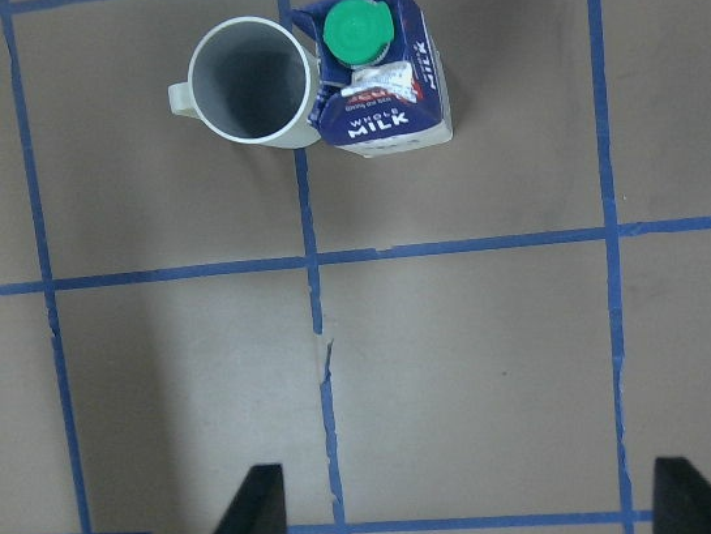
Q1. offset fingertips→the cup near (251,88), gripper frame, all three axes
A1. Left by 14.8 cm, then up by 15.4 cm, then forward by 34.3 cm.

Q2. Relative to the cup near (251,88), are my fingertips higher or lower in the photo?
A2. Lower.

